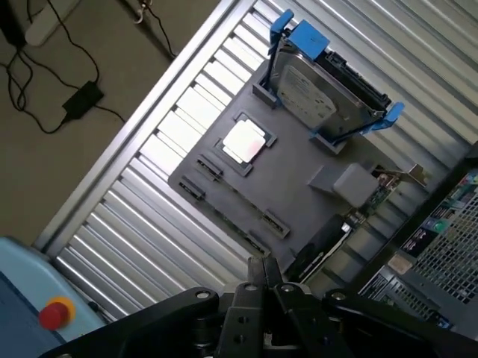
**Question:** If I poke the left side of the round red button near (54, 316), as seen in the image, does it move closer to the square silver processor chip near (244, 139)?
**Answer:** yes

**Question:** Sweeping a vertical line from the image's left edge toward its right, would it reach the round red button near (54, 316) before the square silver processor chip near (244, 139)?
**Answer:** yes

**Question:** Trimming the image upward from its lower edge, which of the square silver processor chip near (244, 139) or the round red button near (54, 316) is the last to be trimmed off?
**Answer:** the square silver processor chip

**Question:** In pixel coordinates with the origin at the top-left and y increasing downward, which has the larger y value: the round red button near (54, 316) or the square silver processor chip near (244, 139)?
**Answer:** the round red button

